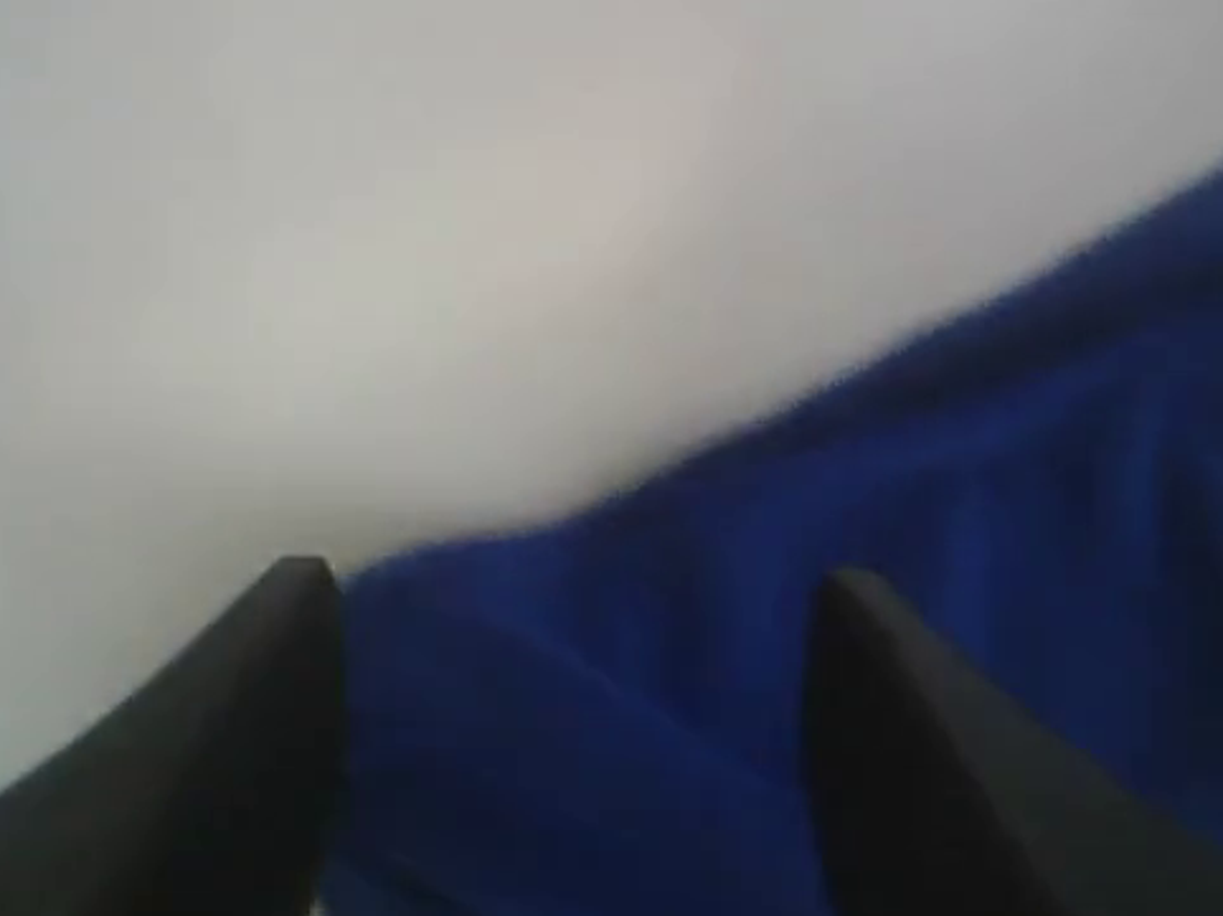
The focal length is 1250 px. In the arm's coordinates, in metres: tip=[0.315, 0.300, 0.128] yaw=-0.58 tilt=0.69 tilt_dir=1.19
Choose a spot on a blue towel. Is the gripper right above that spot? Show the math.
Blue towel: at (960, 615)
Going straight down, the gripper lands at: (664, 708)
Offset right in the picture ≈ 0.056 m
Offset up in the picture ≈ 0.017 m
Picture right, in the arm's axes = (cos(yaw), sin(yaw)) = (cos(-0.58), sin(-0.58)) = (0.836, -0.548)
Picture up, in the arm's axes = (-sin(yaw), cos(yaw)) = (0.548, 0.836)
Move = offset right × picture right + offset up × picture up = 0.056 × (0.836, -0.548) + 0.017 × (0.548, 0.836) = (0.056, -0.016) m
Goal = tip + move = (0.315, 0.300) + (0.056, -0.016) = (0.371, 0.284) m
Length of the move = √(0.056² + (-0.016)²) = 0.058 m
Lined up (within 0.02 m)? 0.058 ≥ 0.02, so no
